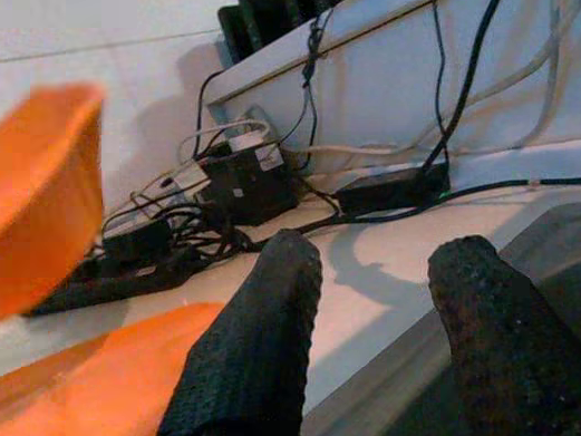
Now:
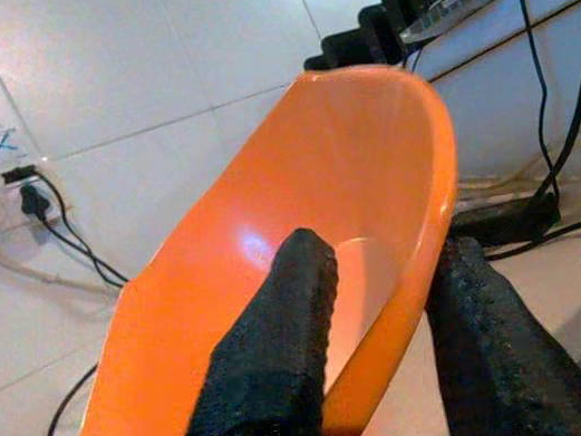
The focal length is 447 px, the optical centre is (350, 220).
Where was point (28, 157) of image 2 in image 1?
out of view
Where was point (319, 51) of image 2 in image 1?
[235, 1]
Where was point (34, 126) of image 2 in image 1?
out of view
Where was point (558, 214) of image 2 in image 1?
[447, 182]
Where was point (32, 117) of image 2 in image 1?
out of view
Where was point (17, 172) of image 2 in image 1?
out of view
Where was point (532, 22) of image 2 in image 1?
out of view
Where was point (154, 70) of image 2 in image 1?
out of view
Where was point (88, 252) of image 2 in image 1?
out of view
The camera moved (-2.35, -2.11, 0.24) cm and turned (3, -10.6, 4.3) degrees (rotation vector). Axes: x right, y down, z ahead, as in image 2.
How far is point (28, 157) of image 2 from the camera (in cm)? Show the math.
Match in image 1: out of view, so can't triangulate
Depth ≈ 66.9 cm
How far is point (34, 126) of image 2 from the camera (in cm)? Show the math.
Match in image 1: out of view, so can't triangulate
Depth ≈ 67.9 cm
